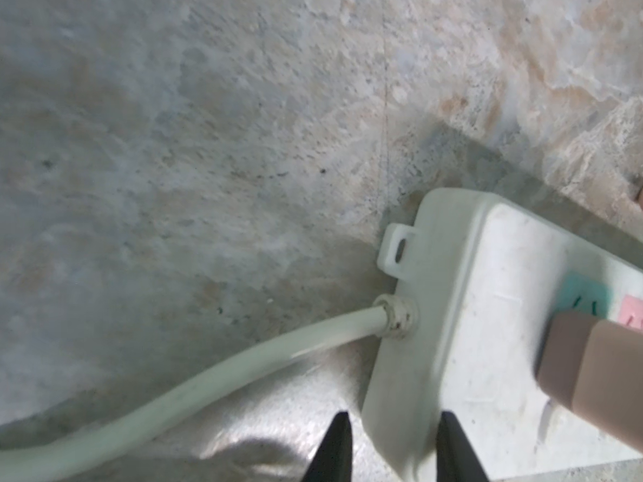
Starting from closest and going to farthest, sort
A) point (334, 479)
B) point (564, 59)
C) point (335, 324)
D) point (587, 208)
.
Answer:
point (334, 479) < point (335, 324) < point (564, 59) < point (587, 208)

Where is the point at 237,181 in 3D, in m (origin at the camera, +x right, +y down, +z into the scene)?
(-0.020, -0.014, 0.097)

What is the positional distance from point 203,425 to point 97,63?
8.3 centimetres

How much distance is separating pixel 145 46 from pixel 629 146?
210mm

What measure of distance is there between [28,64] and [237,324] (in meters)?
0.066

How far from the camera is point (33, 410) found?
9.0 centimetres

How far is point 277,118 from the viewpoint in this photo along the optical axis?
3.84 inches

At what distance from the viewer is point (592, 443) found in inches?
5.11

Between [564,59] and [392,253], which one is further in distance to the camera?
[564,59]

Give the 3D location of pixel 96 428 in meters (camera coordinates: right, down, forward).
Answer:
(-0.049, 0.039, 0.094)

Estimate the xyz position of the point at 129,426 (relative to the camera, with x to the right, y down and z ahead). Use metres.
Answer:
(-0.039, 0.036, 0.086)

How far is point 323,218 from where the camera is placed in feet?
0.349

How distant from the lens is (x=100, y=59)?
0.083 m

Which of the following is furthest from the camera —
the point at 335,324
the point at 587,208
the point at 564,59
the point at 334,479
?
the point at 587,208

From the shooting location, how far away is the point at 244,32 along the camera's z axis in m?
0.091

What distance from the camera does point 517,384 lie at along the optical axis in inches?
4.13

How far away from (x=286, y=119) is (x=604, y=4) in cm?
15.7

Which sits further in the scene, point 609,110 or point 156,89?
point 609,110

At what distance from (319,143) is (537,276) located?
74mm

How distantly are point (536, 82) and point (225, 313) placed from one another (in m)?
0.136

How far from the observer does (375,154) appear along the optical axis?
10.9 cm

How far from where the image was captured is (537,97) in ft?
0.431

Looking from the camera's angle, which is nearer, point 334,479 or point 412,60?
point 334,479
